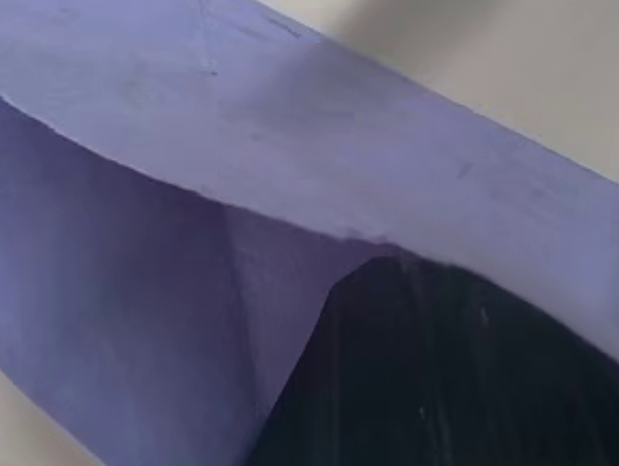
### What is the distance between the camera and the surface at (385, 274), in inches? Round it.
3

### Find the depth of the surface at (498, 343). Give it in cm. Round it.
7

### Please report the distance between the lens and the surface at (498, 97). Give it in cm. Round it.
13

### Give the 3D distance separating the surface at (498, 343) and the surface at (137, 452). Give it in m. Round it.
0.04

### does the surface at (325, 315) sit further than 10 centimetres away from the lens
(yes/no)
no

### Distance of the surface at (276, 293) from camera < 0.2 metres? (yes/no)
yes

